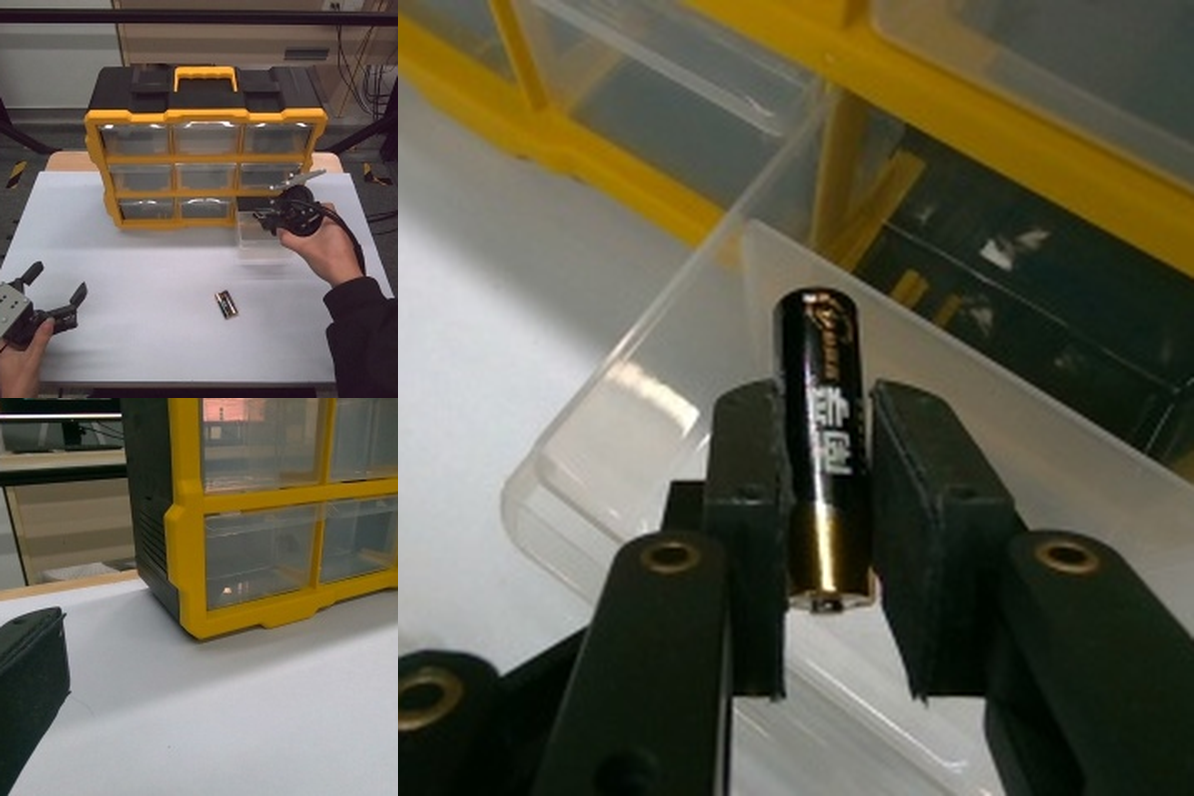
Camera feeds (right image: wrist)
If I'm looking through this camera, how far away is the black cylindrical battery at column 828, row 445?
About 10.6 cm from the camera.

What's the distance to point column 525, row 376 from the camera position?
Maybe 24.3 cm.

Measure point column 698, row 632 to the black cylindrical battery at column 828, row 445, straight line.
4.9 cm

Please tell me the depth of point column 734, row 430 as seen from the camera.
The depth is 9.4 cm.

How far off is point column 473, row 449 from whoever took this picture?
Approximately 23.3 cm.

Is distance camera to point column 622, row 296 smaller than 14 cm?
No

